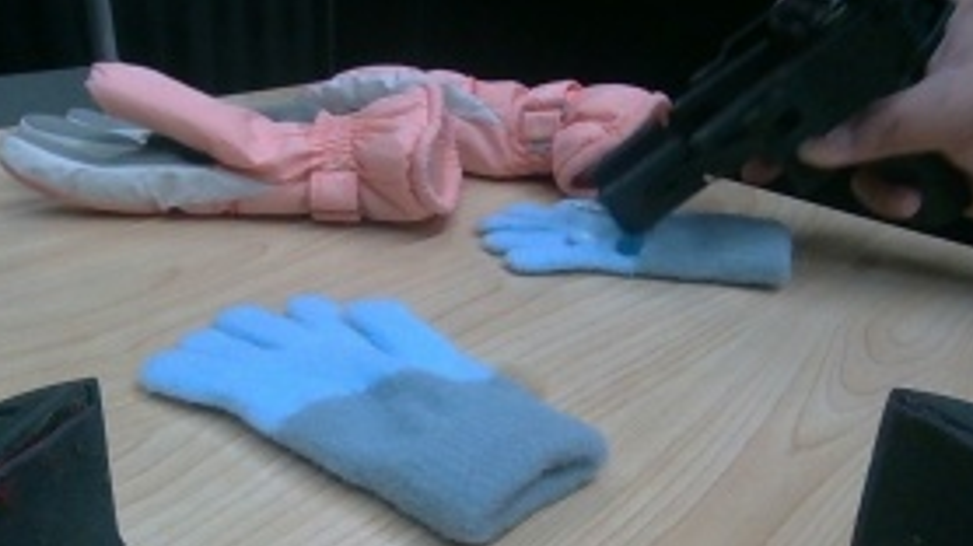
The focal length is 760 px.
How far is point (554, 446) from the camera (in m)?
0.194
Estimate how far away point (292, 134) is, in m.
0.348
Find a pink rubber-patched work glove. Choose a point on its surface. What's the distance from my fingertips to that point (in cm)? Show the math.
Where the fingertips would meet: pixel (477, 436), depth ≈ 11.4 cm
Pink rubber-patched work glove: pixel (337, 166), depth ≈ 33.7 cm
Ahead = object depth − fingertip depth = 33.7 − 11.4 = 22.3 cm
Right of the fingertips ≈ -4.3 cm
Down from the fingertips ≈ -10.5 cm
Straight-line distance = √(ahead² + right² + down²) = √(22.3² + (-4.3)² + (-10.5)²) = 25.0 cm
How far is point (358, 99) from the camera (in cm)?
40.8
